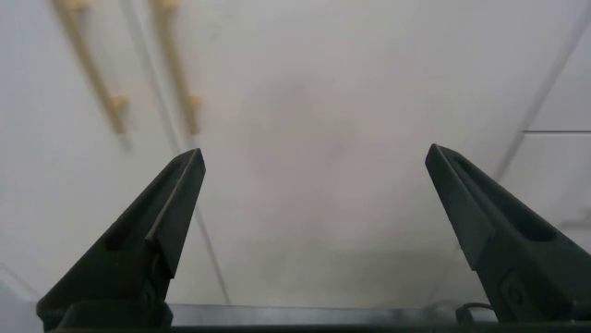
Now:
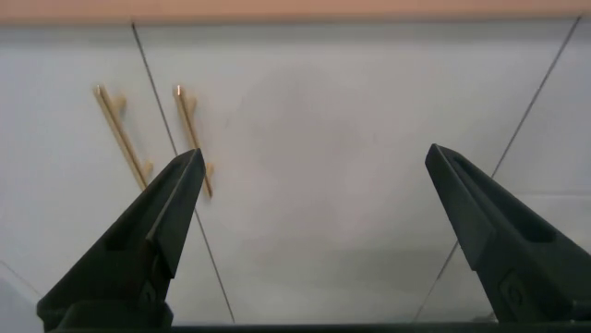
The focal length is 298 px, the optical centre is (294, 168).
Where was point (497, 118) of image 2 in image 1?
[528, 81]
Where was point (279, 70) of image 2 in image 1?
[276, 21]
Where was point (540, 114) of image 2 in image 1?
[580, 74]
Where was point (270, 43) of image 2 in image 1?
out of view
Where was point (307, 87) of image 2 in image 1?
[309, 43]
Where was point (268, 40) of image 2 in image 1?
out of view
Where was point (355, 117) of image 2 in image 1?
[365, 80]
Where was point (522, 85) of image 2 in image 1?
[560, 37]
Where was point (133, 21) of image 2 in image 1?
out of view
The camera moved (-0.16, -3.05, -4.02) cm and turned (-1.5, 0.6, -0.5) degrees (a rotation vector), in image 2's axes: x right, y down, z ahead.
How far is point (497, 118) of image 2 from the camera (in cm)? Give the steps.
Same point in image 1: (528, 81)
Lens distortion: small
Without the rotation = (528, 81) rotated by (1.5, -0.6, 0.5) degrees = (526, 75)
Parallax in y = 75 - 118 = -43 px
Pixels from centre = 75 - 168 = -93 px
Depth = (focal length * move down - pixels from centre * move ahead) / parallax = (298 * (-3.05) - (-93) * (-4.02)) / (-43) = (-908.9 - 373.86) / (-43) = -1282.76 / (-43) = 29.8 cm
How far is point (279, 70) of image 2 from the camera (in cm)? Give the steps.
Same point in image 1: (276, 21)
Lens distortion: small
Without the rotation = (276, 21) rotated by (1.5, -0.6, 0.5) degrees = (274, 11)
Parallax in y = 11 - 70 = -59 px
Pixels from centre = 11 - 168 = -157 px
Depth = (focal length * move down - pixels from centre * move ahead) / parallax = (298 * (-3.05) - (-157) * (-4.02)) / (-59) = (-908.9 - 631.14) / (-59) = -1540.04 / (-59) = 26.1 cm
